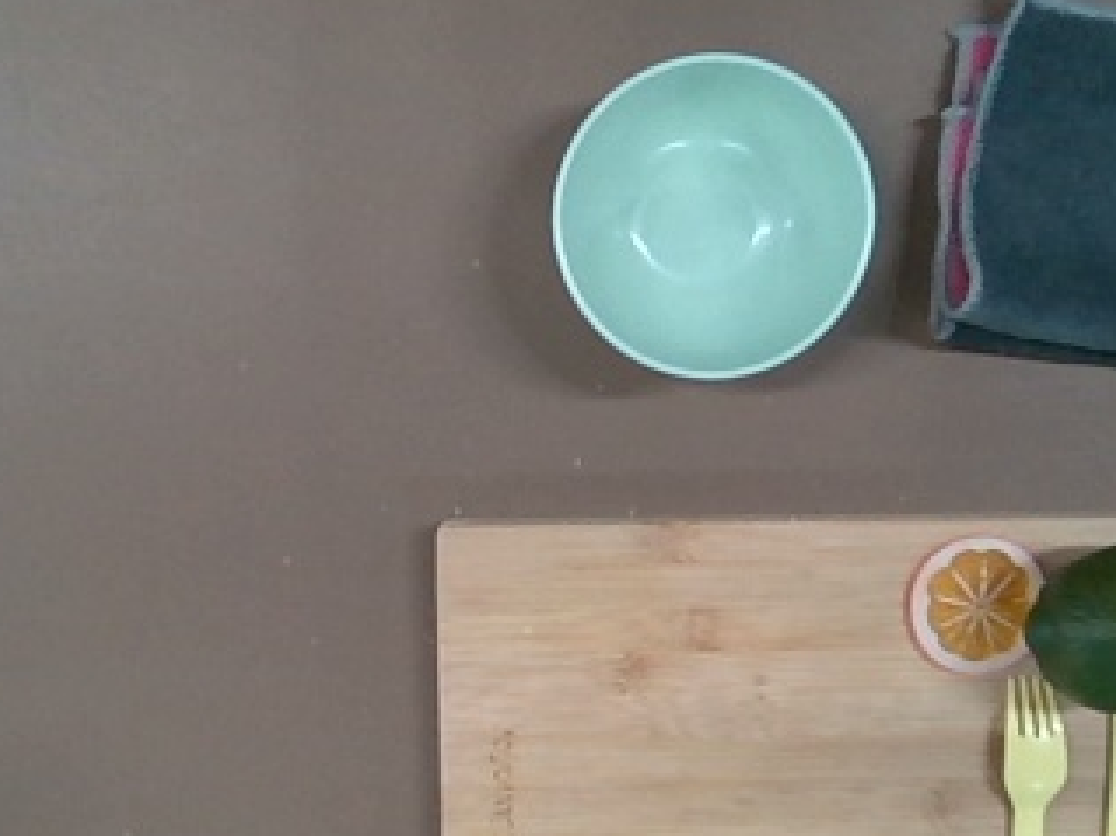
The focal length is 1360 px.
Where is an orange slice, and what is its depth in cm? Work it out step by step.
Pixel: (974, 592)
Edge pixels: (957, 673), (984, 536)
Size in the image = sqrt((984 - 957)**2 + (673 - 536)**2) = 140 px
Physical size ~ 5.8 cm
Distance from the camera = focal length * physical size / size in the image = 1360 * 5.8 / 140 = 56.3 cm
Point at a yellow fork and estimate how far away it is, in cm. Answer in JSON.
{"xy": [1033, 753], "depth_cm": 55.9}
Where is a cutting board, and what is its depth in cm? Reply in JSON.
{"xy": [708, 750], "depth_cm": 57.3}
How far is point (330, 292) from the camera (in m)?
0.568
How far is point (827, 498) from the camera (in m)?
0.571
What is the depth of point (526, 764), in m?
0.576
